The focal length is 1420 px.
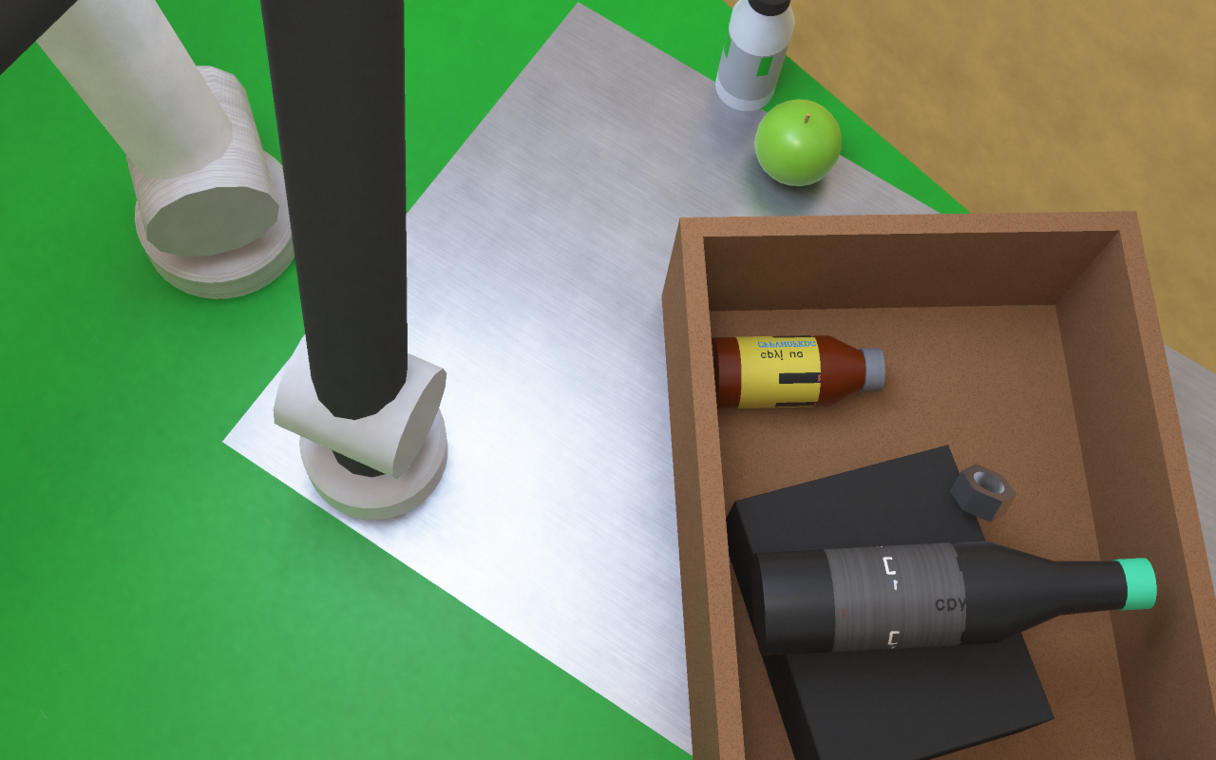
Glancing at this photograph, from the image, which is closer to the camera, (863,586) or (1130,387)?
(863,586)

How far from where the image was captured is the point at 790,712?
878 millimetres

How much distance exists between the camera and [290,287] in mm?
998

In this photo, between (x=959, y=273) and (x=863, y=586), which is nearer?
(x=863, y=586)

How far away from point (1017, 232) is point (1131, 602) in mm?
245

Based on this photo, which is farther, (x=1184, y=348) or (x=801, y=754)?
(x=1184, y=348)

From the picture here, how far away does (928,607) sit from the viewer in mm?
808

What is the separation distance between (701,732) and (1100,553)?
0.31 metres

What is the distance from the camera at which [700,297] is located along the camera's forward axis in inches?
34.73

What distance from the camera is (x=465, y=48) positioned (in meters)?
1.08

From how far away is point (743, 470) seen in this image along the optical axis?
966mm

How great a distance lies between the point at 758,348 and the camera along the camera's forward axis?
948 millimetres

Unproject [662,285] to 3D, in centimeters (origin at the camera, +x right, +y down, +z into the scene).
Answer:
(3.9, -6.8, 101.6)

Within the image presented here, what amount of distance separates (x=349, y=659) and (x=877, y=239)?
1.423 ft

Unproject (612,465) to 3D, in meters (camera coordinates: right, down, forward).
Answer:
(0.003, 0.059, 0.965)

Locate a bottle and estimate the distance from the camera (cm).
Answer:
(791, 370), 94.4 cm

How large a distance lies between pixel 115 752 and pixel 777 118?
612 mm

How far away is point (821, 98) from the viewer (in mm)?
1082
